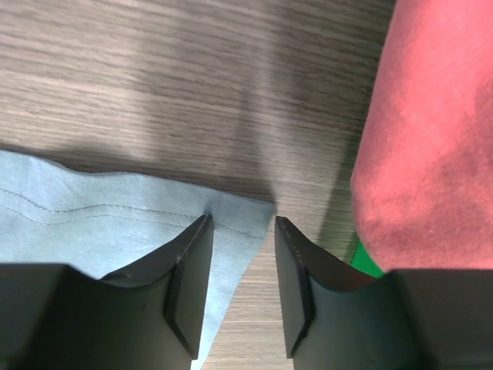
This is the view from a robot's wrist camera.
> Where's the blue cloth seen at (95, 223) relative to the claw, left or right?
Left
